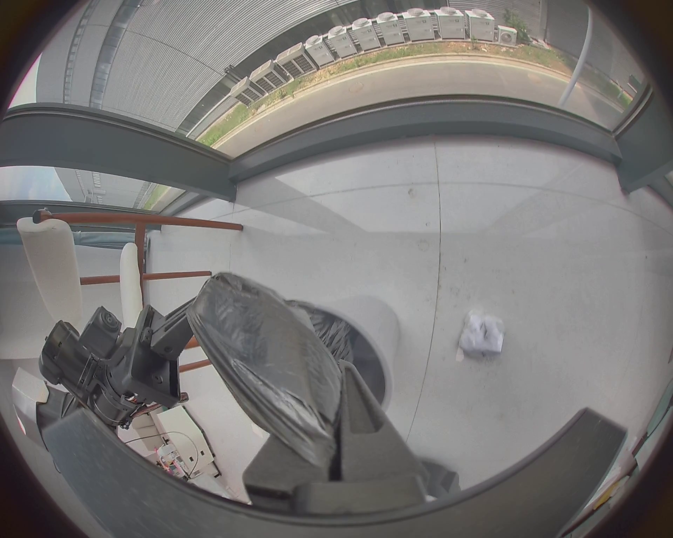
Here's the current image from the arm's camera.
- At what distance from the camera does point column 357, row 140 appear (inches)?
- Around 17.4 inches
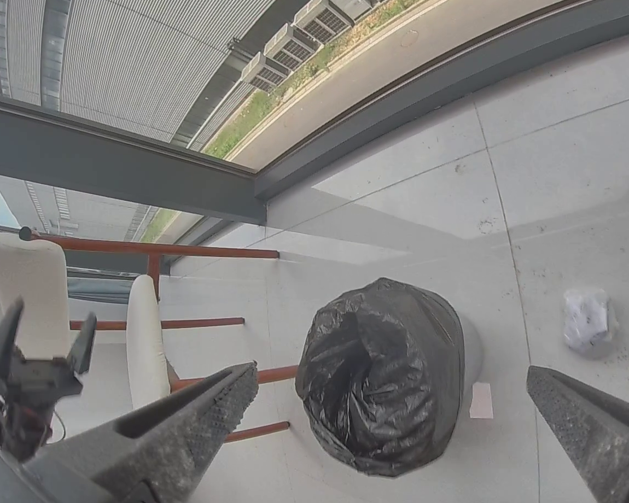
- At what distance from the camera does point column 436, row 110 appear (inches)?
- Around 21.6 inches
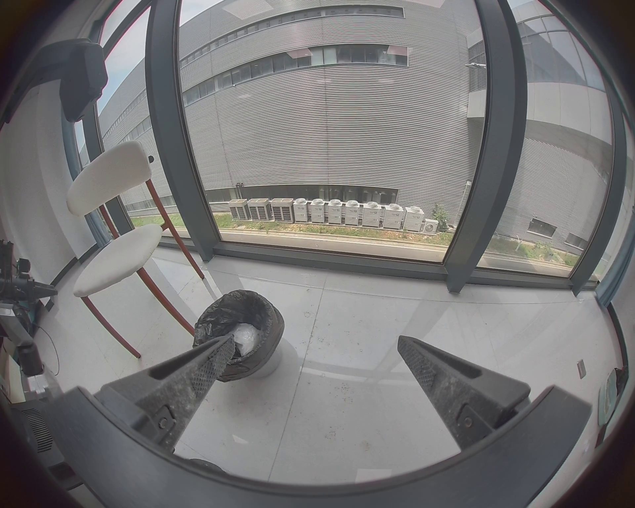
- At what distance from the camera does point column 423, row 215 appear (inches)?
- Around 28.0 inches
